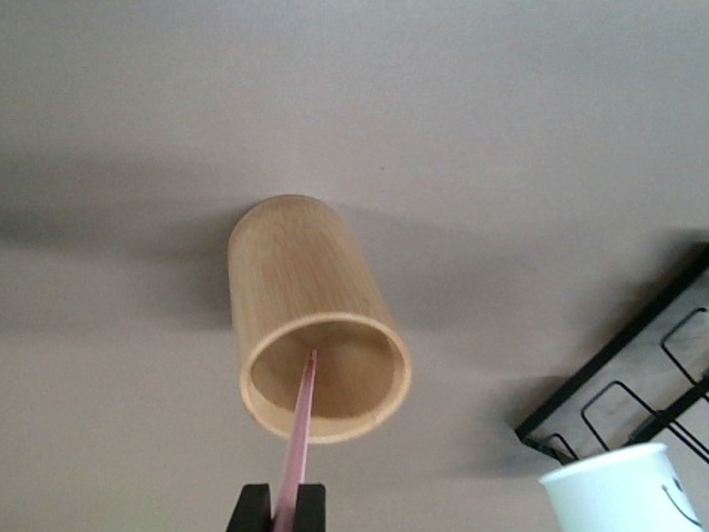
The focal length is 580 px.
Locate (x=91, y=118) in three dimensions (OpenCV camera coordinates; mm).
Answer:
(-138, -78, 298)

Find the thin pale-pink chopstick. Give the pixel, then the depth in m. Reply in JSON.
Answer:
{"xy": [296, 442], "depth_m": 0.193}

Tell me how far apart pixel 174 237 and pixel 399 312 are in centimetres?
16.4

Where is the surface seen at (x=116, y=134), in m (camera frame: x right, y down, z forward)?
(-0.128, -0.071, 0.306)

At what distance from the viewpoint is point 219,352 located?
395 mm

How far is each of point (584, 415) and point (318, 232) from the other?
12.96 inches

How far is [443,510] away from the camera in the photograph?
554 mm

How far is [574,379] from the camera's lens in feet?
1.601

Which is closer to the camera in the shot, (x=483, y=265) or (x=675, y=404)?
(x=483, y=265)

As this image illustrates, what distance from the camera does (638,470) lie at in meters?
0.390

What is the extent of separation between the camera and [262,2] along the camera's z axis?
0.290m

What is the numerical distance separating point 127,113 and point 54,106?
0.118ft

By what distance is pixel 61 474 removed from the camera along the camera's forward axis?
0.422m

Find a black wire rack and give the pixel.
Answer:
(674, 390)

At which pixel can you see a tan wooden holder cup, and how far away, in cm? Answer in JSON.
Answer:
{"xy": [314, 315], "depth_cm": 24.4}

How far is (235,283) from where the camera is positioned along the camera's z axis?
0.305 m

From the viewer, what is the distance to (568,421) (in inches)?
19.90

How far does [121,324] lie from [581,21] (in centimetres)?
32.9

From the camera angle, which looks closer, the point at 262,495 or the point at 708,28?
the point at 262,495

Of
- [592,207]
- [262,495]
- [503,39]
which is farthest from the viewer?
[592,207]
